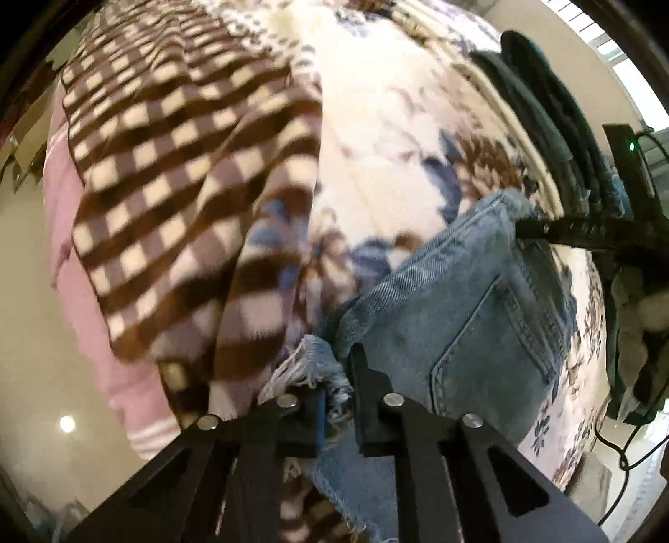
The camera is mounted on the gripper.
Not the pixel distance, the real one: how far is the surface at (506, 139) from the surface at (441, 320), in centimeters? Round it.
The segment joining the surface at (506, 139) and the surface at (441, 320) has a length of 29 centimeters.
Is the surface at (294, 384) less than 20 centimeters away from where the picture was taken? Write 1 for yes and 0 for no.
1
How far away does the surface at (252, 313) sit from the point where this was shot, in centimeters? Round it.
The depth of the surface at (252, 313) is 10 centimeters.
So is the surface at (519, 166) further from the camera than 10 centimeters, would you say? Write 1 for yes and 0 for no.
1
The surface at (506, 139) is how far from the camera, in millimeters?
In camera coordinates, the surface at (506, 139) has a depth of 253 millimeters.
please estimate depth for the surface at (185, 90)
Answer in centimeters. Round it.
The estimated depth of the surface at (185, 90) from the camera is 11 centimeters.
